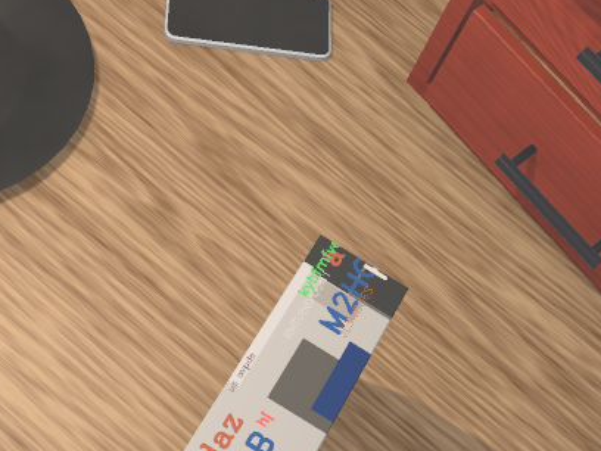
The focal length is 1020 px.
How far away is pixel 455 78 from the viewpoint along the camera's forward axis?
2.711 ft

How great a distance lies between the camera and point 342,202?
0.837 meters

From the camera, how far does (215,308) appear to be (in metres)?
0.777

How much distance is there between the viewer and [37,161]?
78.1 cm

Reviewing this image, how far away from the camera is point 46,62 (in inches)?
32.52

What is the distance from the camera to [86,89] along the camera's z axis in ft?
2.672

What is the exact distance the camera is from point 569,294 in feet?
2.770
